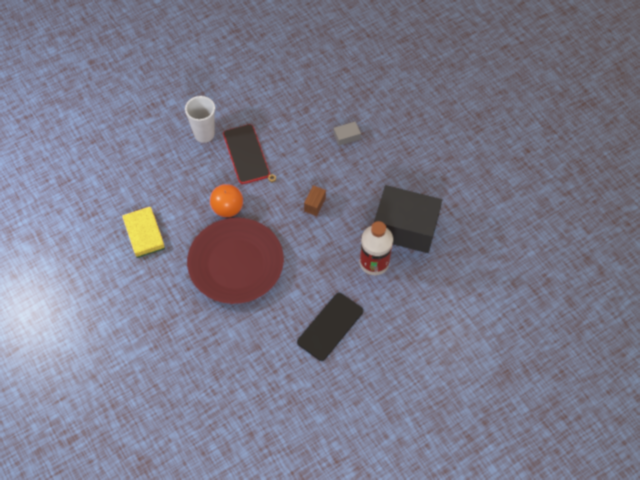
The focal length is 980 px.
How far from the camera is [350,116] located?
2.311 meters

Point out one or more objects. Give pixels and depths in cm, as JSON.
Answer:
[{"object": "cup", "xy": [201, 118], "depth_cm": 226.6}, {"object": "sponge", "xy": [143, 232], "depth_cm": 213.0}]

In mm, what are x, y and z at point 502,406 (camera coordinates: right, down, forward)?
(367, 335, 1977)

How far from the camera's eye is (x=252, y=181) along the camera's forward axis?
2219mm

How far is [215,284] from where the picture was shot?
2093 millimetres

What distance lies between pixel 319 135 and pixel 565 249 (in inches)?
24.17

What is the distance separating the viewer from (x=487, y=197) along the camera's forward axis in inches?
86.96

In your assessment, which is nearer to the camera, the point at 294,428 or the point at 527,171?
the point at 294,428

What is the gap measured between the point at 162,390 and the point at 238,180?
0.513 m

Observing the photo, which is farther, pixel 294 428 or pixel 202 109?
pixel 202 109

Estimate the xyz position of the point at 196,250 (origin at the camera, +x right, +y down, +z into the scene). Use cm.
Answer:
(-26.6, 2.3, 212.0)

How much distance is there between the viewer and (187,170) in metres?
2.236

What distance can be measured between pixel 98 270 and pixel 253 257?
0.334m

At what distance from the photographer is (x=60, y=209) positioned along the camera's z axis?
218.5cm

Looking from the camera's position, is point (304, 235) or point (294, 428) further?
point (304, 235)

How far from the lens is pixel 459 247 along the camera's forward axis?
2148mm

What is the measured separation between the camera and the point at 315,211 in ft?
7.101

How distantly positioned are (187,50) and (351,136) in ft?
1.565
